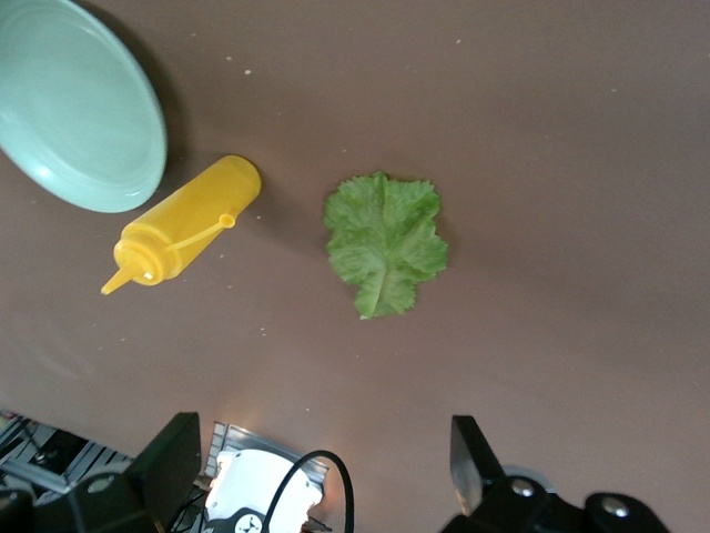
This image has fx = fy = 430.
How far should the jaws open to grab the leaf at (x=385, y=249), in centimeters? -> 10.2
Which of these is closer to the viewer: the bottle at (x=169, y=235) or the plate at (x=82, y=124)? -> bottle
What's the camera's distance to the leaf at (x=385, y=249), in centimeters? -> 40.4
